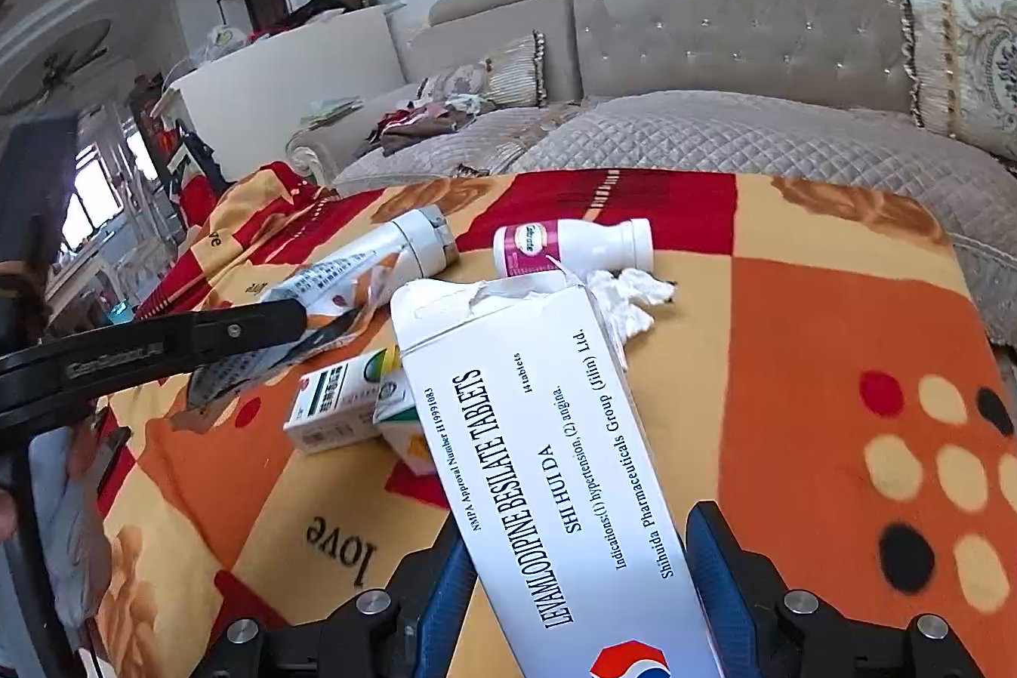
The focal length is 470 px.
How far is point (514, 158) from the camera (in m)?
1.110
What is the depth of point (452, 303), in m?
0.102
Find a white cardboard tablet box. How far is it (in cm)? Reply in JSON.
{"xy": [551, 485], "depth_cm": 9.7}
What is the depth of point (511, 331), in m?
0.100
